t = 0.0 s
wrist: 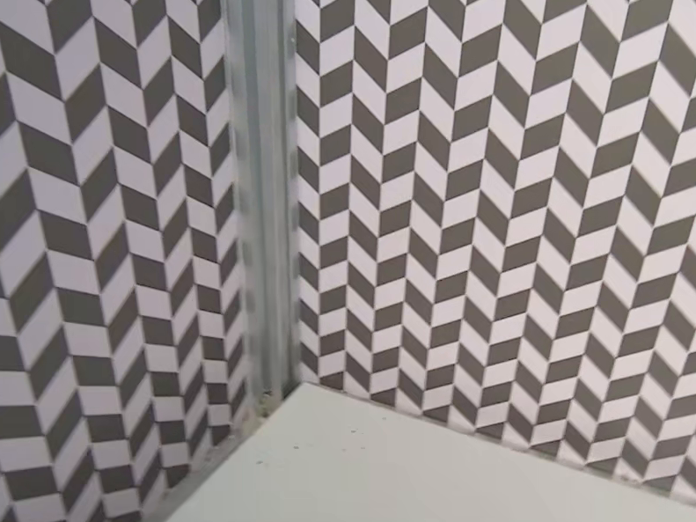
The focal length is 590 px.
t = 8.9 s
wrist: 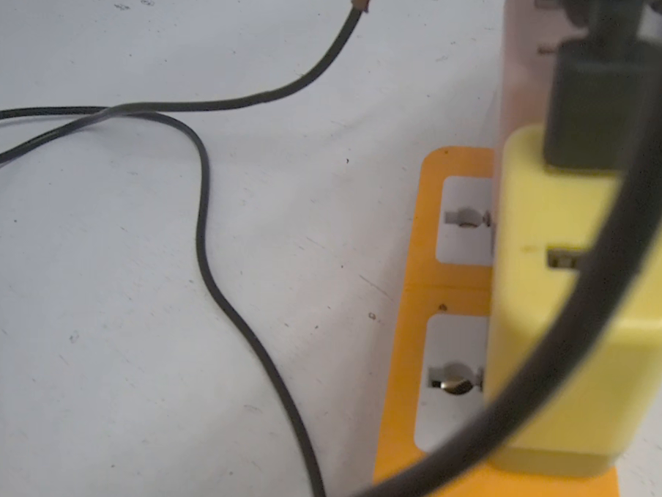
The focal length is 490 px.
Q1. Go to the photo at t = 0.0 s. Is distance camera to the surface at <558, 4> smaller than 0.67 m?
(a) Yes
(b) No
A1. (a) Yes

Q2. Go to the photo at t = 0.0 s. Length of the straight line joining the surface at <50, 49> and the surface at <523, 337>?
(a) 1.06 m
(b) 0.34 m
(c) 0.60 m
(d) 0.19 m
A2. (b) 0.34 m

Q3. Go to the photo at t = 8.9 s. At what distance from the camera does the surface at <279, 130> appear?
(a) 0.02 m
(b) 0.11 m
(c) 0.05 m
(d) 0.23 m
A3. (d) 0.23 m

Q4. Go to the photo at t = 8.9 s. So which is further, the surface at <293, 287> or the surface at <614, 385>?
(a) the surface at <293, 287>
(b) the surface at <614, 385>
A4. (a) the surface at <293, 287>

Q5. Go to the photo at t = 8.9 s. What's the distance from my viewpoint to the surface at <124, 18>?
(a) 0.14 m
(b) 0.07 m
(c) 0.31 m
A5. (c) 0.31 m

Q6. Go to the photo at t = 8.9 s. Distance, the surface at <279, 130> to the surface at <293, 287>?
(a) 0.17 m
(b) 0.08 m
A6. (b) 0.08 m

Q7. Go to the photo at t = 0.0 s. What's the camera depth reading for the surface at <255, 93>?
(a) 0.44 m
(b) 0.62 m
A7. (a) 0.44 m

